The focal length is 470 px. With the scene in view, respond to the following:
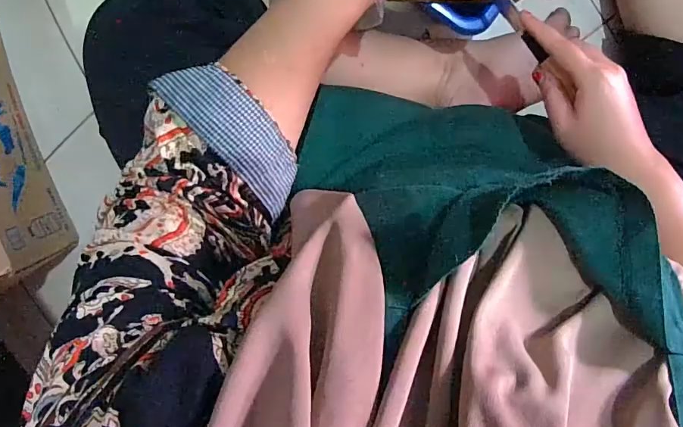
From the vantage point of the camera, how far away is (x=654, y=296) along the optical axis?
18.2 cm

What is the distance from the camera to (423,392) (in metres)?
0.17

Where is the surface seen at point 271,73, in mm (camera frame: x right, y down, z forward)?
(-49, -93, 306)

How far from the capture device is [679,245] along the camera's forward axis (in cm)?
28.3

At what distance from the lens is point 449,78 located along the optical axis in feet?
1.51

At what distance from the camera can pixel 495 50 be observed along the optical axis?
1.558 feet

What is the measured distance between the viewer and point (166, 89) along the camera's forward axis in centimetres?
31.0

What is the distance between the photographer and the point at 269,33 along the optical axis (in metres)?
0.30

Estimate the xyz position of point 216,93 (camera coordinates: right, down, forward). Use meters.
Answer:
(-0.086, -0.078, 0.303)

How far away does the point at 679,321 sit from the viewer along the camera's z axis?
0.19 metres

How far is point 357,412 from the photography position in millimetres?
153

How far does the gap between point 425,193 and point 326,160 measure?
0.15 meters

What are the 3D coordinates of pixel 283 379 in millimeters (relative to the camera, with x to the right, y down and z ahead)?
(-21, 57, 153)
